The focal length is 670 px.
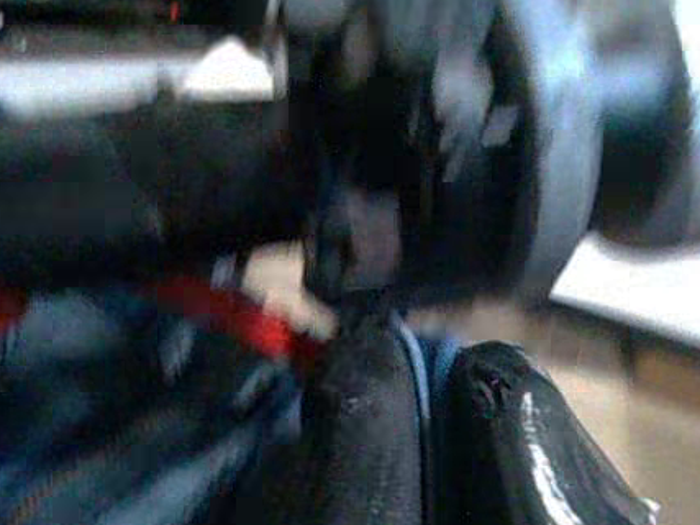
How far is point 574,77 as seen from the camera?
97 millimetres

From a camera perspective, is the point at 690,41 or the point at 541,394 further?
the point at 690,41

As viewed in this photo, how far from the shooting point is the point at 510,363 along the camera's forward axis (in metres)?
0.079

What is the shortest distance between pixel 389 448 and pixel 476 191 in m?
0.045

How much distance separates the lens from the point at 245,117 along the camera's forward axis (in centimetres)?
11.2

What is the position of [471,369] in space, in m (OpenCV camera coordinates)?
(0.015, 0.013, 0.080)

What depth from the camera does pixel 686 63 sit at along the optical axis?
0.110m

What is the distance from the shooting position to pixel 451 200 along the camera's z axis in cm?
9.8

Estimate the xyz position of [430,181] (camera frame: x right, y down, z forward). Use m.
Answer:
(0.012, -0.011, 0.096)

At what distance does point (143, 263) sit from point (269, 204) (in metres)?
0.023

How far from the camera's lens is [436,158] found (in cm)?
9.5

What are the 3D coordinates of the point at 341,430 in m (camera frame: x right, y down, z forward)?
(-0.001, 0.017, 0.068)

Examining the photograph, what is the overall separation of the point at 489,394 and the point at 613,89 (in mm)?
59

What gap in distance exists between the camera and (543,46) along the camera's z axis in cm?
9.7

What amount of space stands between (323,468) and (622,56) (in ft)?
0.269

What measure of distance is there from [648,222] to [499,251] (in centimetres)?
3.4

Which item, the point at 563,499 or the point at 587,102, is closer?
the point at 563,499

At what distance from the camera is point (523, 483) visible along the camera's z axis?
0.062m

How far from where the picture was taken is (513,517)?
0.060 meters
